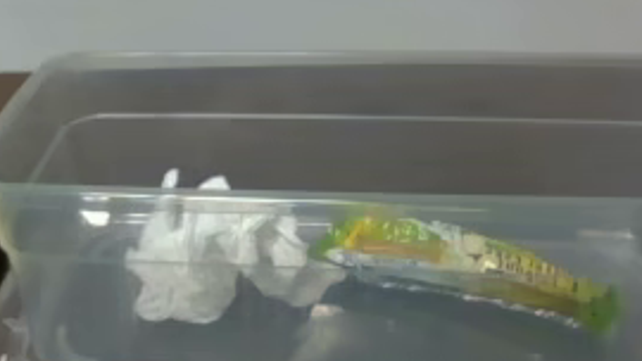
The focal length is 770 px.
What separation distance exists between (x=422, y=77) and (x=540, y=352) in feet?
0.451

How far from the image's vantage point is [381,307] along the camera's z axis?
0.992 ft

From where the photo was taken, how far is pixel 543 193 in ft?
1.330

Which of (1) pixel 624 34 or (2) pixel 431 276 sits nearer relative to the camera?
(2) pixel 431 276

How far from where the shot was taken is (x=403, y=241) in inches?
11.24

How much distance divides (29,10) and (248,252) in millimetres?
382

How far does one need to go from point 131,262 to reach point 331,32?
0.355 meters

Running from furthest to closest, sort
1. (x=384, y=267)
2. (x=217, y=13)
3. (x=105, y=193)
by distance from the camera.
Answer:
(x=217, y=13) > (x=384, y=267) > (x=105, y=193)

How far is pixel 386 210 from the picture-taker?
0.275 meters

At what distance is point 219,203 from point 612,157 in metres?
0.216

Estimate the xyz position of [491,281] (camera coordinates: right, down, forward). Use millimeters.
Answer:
(63, 38, 300)

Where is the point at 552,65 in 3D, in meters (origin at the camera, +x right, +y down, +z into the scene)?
(0.107, -0.054, 0.376)

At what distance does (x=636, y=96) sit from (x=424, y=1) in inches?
9.72

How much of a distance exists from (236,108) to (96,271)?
121 millimetres

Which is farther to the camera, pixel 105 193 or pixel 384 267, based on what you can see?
pixel 384 267

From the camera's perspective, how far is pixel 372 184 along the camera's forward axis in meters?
0.403

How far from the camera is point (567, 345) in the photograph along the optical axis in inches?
12.58

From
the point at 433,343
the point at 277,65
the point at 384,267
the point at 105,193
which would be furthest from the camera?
the point at 277,65

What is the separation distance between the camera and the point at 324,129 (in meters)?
0.387

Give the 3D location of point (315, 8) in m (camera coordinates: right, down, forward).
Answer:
(-0.006, -0.132, 0.591)

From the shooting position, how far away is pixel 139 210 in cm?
27.1

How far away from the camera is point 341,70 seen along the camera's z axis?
0.375 meters

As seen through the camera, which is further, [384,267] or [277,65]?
[277,65]
